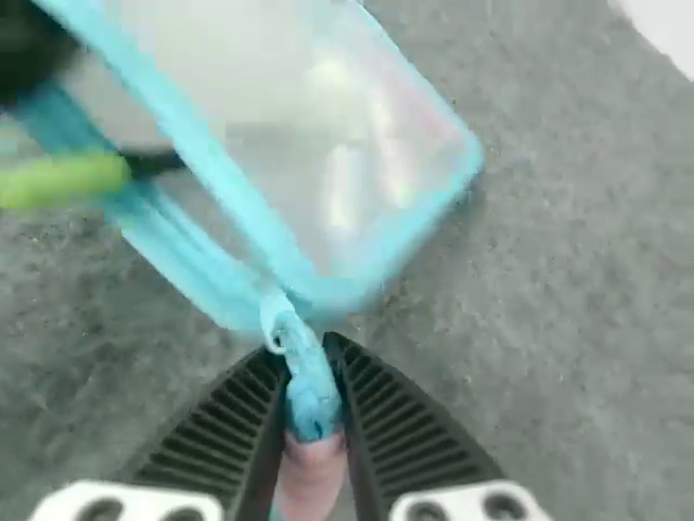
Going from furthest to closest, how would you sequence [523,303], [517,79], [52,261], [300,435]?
[517,79] → [523,303] → [52,261] → [300,435]

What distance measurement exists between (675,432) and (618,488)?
0.151 ft

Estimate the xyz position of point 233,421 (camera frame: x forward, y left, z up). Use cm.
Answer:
(9.7, 2.4, -3.2)

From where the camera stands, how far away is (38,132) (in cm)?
16.5

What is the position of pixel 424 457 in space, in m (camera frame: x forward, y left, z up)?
(0.088, -0.012, -0.035)

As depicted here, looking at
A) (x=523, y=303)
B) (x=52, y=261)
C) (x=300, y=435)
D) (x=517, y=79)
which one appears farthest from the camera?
(x=517, y=79)

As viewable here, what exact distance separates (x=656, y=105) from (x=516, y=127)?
109 millimetres

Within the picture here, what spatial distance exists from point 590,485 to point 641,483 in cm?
2.8

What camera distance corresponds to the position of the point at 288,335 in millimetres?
118

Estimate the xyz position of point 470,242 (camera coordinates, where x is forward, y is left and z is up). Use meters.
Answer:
(0.264, -0.061, 0.010)

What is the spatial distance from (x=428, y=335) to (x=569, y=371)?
7.6 centimetres

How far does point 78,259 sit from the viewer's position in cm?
22.2

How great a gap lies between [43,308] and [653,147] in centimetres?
35.3

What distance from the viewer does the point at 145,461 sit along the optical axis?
8.2 centimetres

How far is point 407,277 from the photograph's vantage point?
0.821 ft

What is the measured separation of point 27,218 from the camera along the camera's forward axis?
0.223 m

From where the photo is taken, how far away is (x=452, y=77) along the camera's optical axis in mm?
300

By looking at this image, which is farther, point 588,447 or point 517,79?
point 517,79

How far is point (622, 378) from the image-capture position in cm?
25.5

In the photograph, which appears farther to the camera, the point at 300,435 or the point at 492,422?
the point at 492,422

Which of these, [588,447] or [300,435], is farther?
[588,447]

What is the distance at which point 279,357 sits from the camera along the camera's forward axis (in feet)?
0.389

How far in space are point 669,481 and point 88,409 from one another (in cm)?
27.3
